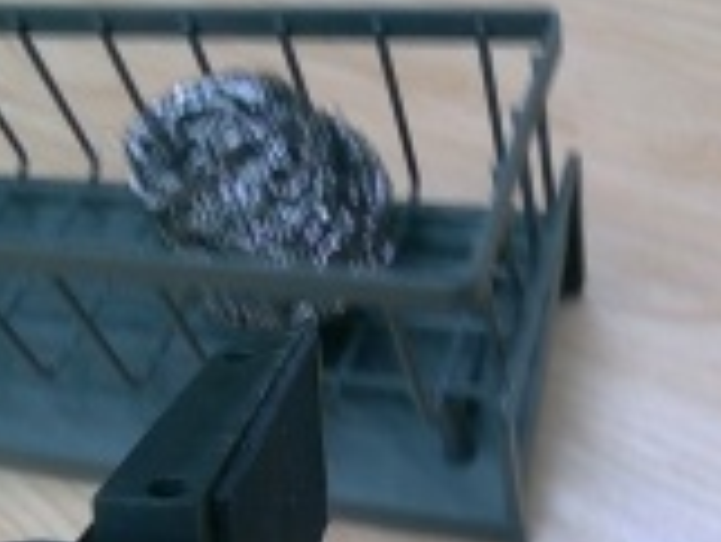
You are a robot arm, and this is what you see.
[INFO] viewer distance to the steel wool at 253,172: 0.239 m
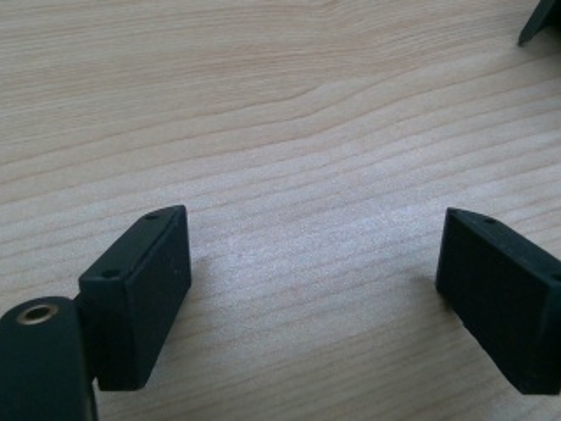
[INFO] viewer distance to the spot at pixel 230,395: 0.095 m
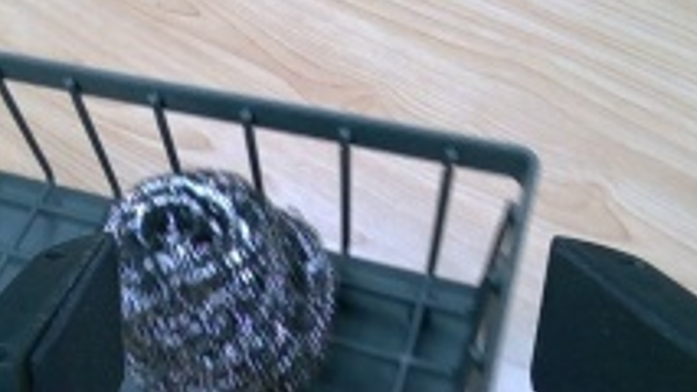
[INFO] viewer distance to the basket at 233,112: 0.191 m
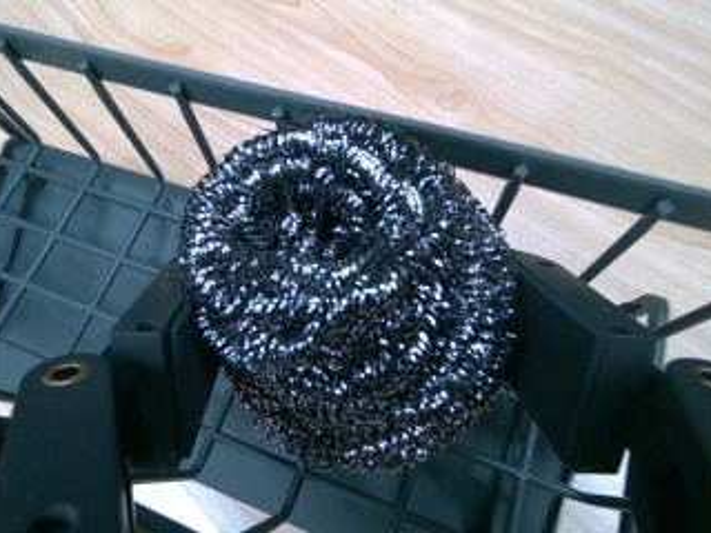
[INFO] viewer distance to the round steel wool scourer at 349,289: 0.069 m
